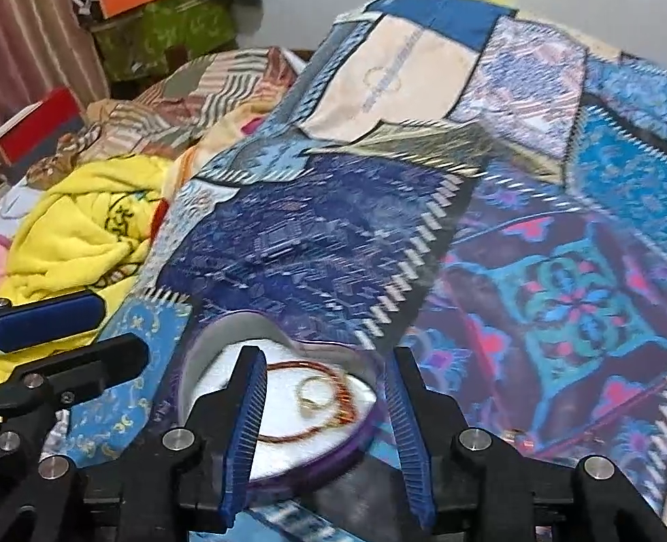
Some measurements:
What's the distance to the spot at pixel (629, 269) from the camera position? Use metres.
0.243 m

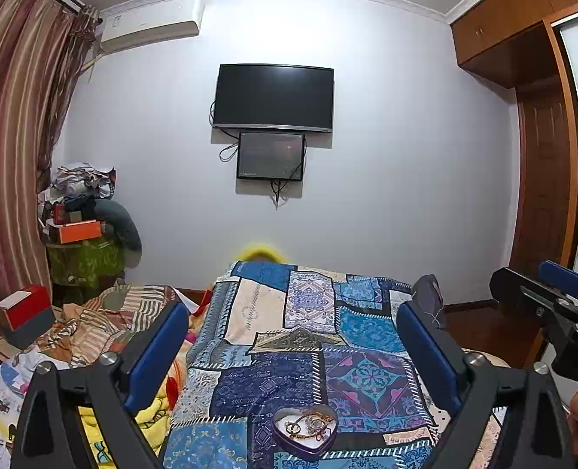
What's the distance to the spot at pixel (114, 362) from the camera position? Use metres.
0.071 m

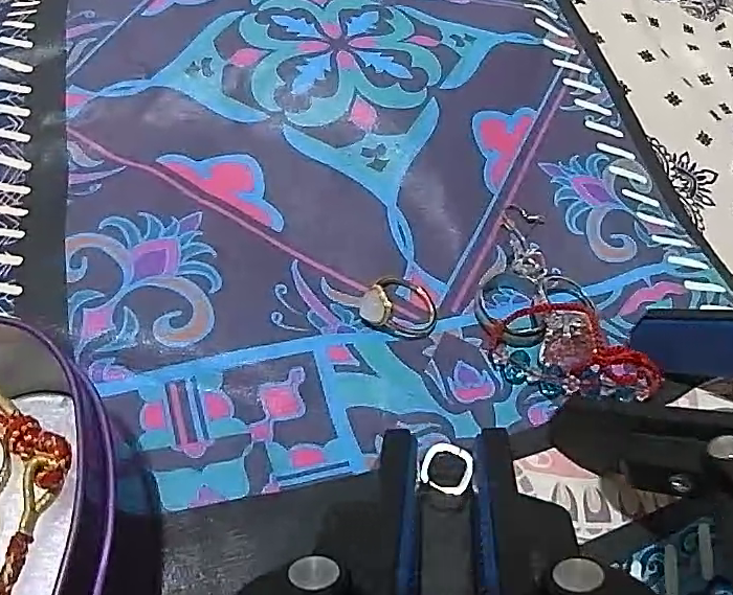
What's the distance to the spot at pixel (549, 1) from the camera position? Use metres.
0.237 m

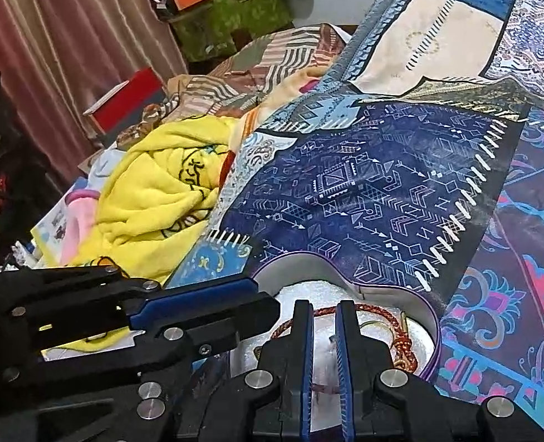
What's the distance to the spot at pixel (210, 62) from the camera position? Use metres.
1.568 m

